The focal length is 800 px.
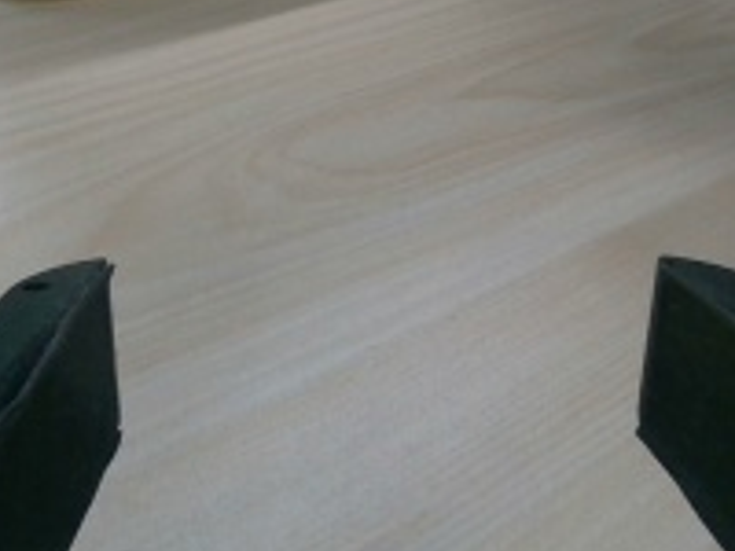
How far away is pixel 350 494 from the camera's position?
0.183 metres

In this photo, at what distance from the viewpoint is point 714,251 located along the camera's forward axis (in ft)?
0.829

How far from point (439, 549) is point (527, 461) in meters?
0.033

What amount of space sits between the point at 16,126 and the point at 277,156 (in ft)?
0.257

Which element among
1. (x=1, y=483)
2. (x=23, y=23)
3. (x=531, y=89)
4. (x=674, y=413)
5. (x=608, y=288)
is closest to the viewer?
(x=1, y=483)

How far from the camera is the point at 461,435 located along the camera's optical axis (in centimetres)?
19.7

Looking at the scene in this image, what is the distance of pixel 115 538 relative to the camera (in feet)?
0.547

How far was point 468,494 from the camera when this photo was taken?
18.8 cm

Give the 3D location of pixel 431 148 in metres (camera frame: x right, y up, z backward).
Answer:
(0.020, 0.041, -0.258)

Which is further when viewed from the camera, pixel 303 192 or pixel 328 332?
pixel 303 192

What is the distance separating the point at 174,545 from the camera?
0.168 meters

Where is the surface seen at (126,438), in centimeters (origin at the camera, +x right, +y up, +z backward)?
(-5.5, -3.7, -18.0)

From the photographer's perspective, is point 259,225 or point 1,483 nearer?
point 1,483

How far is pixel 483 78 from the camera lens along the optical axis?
28.5 centimetres

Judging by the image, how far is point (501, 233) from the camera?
24.1 cm

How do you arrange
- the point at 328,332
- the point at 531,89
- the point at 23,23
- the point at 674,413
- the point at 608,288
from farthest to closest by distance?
the point at 531,89, the point at 23,23, the point at 608,288, the point at 328,332, the point at 674,413

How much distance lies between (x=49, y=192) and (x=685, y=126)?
0.216 meters

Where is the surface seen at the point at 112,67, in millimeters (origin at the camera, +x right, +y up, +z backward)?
(-84, 68, -254)

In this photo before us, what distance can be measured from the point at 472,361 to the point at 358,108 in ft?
0.322

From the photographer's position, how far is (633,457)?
0.203 m

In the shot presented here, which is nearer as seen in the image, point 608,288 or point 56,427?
point 56,427

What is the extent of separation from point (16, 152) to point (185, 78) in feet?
0.198

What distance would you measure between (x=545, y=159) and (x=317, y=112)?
76mm
